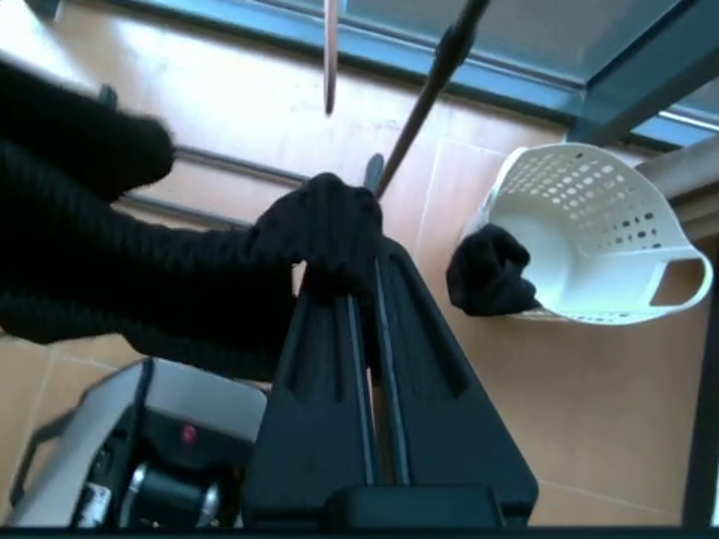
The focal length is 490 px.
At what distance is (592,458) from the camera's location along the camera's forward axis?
4.182 ft

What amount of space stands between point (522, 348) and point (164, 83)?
47.18 inches

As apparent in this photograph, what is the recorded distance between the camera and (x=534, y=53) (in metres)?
1.267

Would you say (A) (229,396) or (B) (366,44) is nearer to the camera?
(A) (229,396)

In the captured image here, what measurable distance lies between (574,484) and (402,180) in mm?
893

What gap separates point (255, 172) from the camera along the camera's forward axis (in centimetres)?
128.2

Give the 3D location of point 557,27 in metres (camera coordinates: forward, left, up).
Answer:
(1.144, -0.452, 0.555)

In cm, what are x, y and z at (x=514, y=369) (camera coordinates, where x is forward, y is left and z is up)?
(128.8, -39.7, -25.8)

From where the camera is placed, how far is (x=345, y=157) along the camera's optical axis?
1.319m

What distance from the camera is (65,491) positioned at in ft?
2.860

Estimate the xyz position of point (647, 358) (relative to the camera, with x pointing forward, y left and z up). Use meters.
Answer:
(1.344, -0.762, -0.237)

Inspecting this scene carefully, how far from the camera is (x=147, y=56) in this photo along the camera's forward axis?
1.302m

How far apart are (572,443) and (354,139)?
976 mm

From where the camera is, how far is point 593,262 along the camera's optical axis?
49.34 inches

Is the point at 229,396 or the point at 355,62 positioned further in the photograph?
the point at 355,62

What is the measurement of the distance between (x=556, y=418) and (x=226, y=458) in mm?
837

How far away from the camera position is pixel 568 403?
129.1 cm

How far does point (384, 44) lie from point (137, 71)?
0.684m

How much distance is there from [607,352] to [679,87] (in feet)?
2.183

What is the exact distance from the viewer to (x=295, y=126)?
4.320ft
